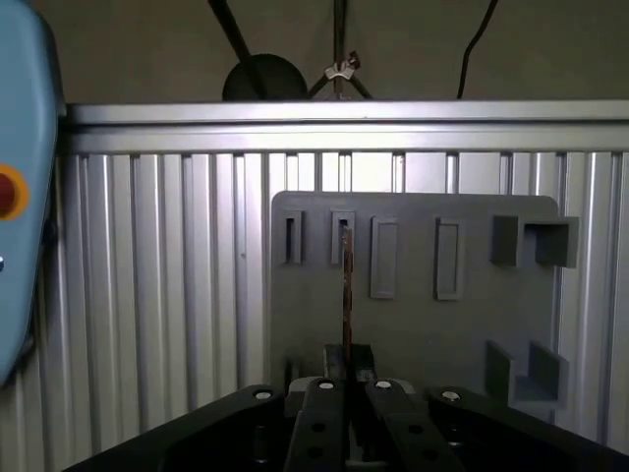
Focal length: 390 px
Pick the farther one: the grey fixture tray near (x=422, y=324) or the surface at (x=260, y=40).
surface at (x=260, y=40)
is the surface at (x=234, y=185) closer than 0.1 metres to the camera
No.
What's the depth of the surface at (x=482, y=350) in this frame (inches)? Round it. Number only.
11
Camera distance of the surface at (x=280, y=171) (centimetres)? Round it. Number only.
29
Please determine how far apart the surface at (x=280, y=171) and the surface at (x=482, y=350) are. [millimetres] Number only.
200
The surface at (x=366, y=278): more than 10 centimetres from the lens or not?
Yes.
